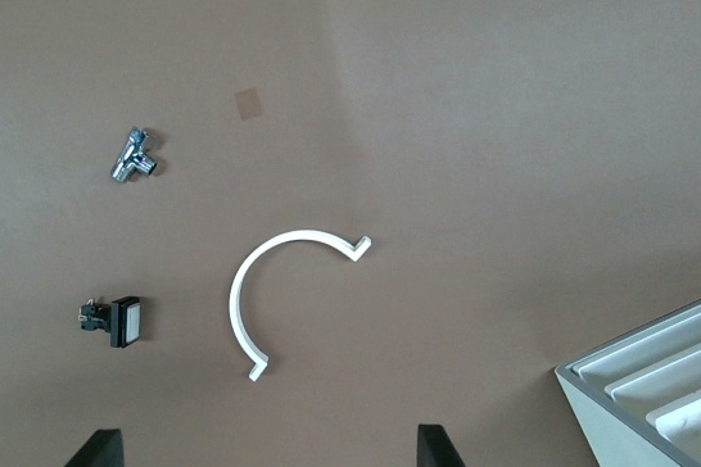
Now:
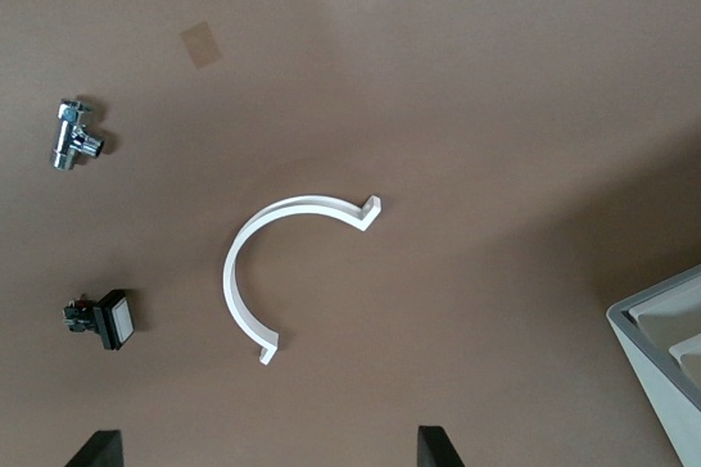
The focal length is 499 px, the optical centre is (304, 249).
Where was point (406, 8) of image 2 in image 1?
[401, 97]
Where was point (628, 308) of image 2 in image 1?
[573, 364]
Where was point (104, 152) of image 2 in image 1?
[154, 173]
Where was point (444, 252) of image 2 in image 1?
[420, 294]
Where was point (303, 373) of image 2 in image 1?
[285, 401]
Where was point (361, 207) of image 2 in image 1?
[354, 245]
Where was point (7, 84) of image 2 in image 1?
[92, 111]
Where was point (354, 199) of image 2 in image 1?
[349, 238]
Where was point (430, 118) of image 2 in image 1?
[414, 180]
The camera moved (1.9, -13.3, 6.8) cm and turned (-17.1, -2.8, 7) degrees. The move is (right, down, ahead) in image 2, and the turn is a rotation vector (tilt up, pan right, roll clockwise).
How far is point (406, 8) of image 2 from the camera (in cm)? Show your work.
Same point in image 1: (401, 97)
Lens distortion: small
Corrected for the turn = (401, 97) rotated by (17.1, 2.8, -7) degrees = (412, -106)
Parallax in y = -106 − 8 = -114 px
Pixels from centre = -106 − 249 = -355 px
Depth = (focal length × move down − pixels from centre × move ahead) / parallax = (499 × (-13.3) − (-355) × 6.8) / (-114) = (-6636.7 − (-2414)) / (-114) = -4222.7 / (-114) = 37.0 cm
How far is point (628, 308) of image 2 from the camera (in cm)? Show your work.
Same point in image 1: (573, 364)
Lens distortion: small
Corrected for the turn = (573, 364) rotated by (17.1, 2.8, -7) degrees = (604, 179)
Parallax in y = 179 − 308 = -129 px
Pixels from centre = 179 − 249 = -70 px
Depth = (focal length × move down − pixels from centre × move ahead) / parallax = (499 × (-13.3) − (-70) × 6.8) / (-129) = (-6636.7 − (-476)) / (-129) = -6160.7 / (-129) = 47.8 cm
